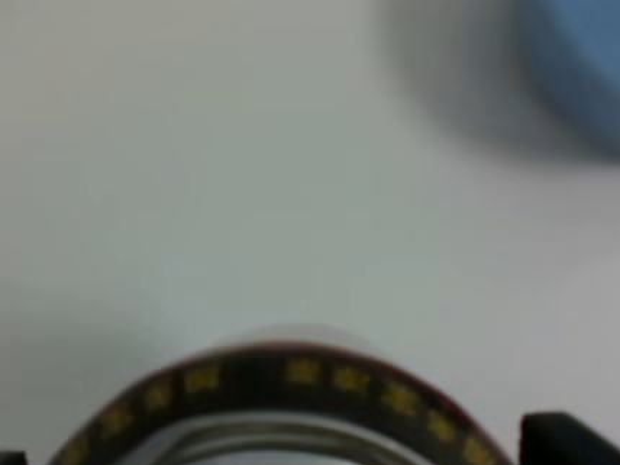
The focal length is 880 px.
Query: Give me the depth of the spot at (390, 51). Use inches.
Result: 12 in
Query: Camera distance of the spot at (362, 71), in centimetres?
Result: 30 cm
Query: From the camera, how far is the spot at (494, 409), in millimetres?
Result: 280 mm
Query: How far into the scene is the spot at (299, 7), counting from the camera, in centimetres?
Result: 31 cm
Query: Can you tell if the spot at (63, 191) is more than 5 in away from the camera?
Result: yes
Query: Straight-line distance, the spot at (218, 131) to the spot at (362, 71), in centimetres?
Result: 5 cm
